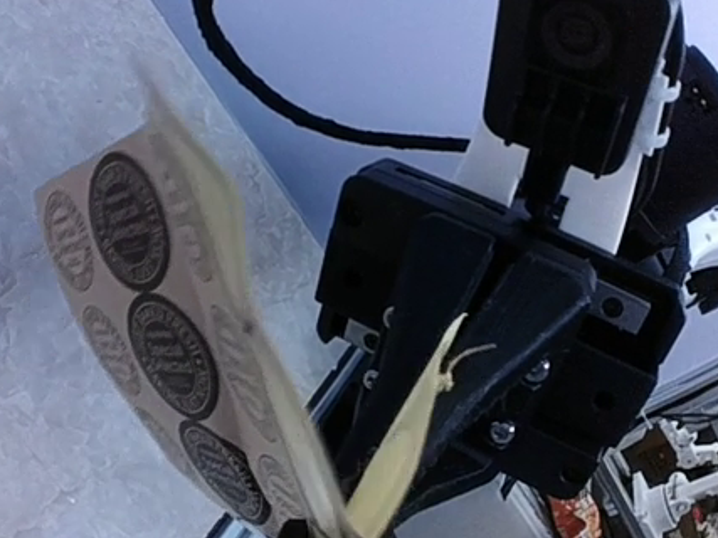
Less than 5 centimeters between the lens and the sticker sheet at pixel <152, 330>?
no
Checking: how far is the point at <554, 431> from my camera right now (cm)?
15.3 centimeters
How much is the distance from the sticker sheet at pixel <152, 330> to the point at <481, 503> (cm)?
67.3 centimeters
